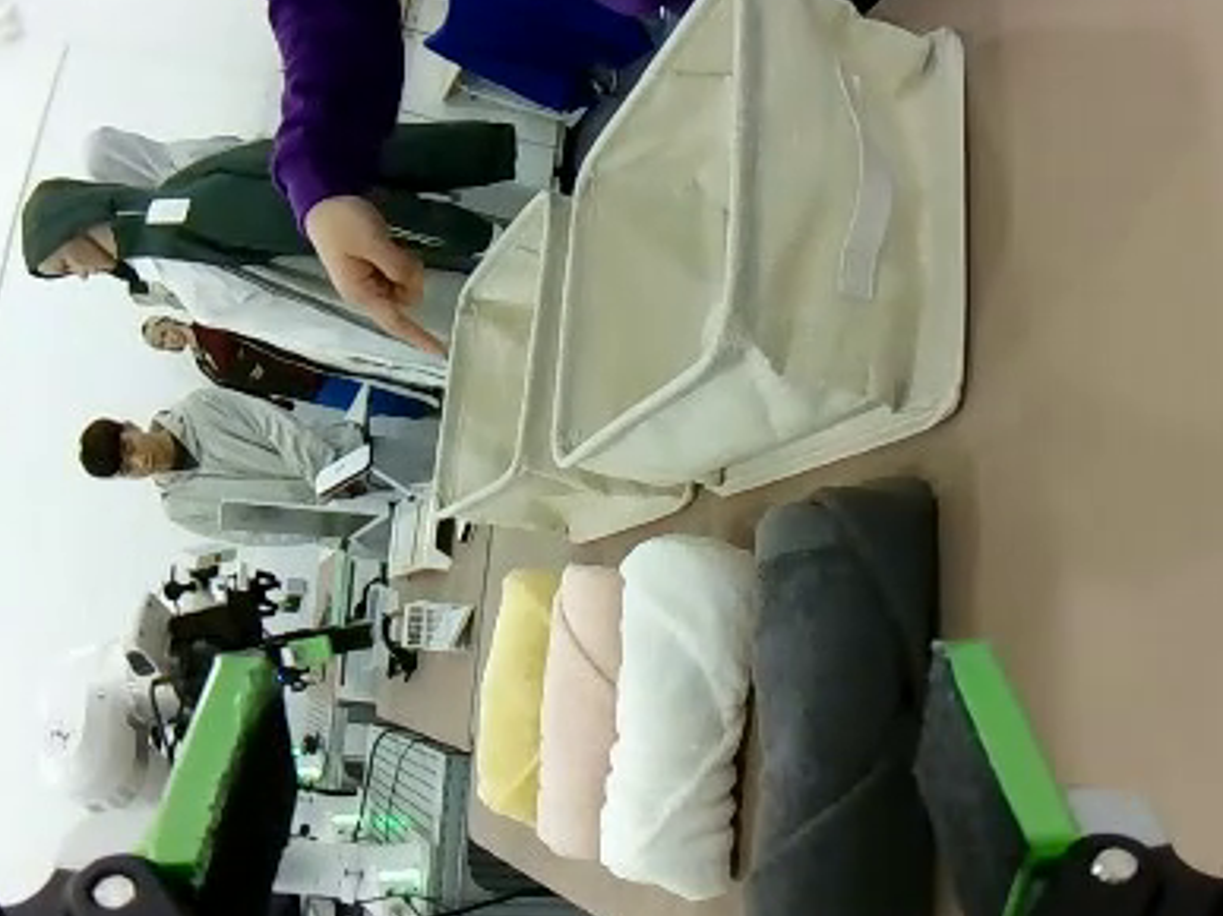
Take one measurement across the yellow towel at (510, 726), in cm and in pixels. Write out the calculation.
Physical size: about 21.5 cm
Opposite edges: (502, 814), (525, 568)
Apparent size = sqrt((525 - 502)^2 + (814 - 568)^2) = 247 px
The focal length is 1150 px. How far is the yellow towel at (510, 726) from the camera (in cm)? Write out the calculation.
Depth = focal length * physical size / apparent size = 1150 * 21.5 / 247 = 100.1 cm
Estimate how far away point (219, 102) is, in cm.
574.2
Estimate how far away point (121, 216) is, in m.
1.96
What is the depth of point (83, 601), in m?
5.08
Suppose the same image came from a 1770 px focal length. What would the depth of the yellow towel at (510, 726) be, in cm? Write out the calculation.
Depth = focal length * physical size / apparent size = 1770 * 21.5 / 247 = 154.1 cm
